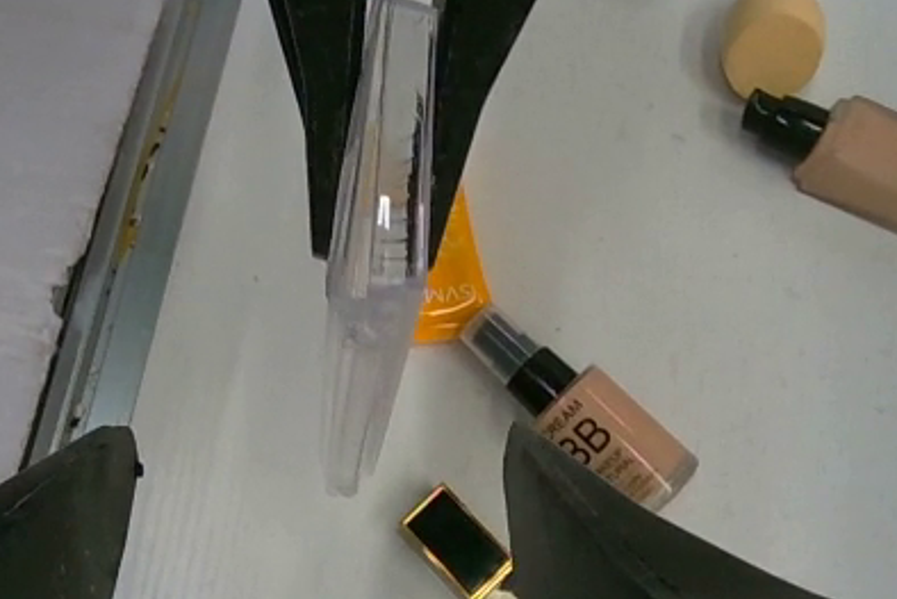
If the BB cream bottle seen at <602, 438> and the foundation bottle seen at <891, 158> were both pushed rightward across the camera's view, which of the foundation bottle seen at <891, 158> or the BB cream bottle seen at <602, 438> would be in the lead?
the foundation bottle
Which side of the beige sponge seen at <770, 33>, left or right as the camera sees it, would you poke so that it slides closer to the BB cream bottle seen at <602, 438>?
right
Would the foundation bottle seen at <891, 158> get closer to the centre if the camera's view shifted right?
yes
